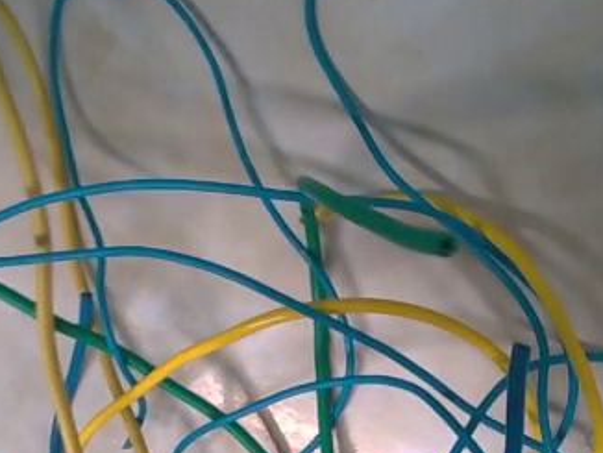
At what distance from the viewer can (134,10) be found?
0.178 meters

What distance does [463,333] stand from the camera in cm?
14.1

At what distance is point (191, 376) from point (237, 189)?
47 mm

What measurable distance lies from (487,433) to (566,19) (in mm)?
85

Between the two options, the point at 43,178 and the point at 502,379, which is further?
the point at 43,178

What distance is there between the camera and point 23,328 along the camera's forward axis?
197 millimetres

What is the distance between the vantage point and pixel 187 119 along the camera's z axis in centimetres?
17.4

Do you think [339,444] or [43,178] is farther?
[43,178]

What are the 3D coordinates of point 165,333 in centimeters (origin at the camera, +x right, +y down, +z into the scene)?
(-3.3, 2.6, 17.9)

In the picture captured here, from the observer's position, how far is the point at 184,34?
0.568ft

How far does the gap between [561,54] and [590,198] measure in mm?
28

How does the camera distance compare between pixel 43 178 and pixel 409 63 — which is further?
pixel 43 178

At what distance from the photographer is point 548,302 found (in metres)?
0.130

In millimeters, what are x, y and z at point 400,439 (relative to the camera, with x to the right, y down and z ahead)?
(22, 47, 156)

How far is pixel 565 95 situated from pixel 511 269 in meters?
0.035

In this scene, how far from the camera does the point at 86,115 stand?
185 mm

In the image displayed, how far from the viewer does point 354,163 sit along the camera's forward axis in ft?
0.518
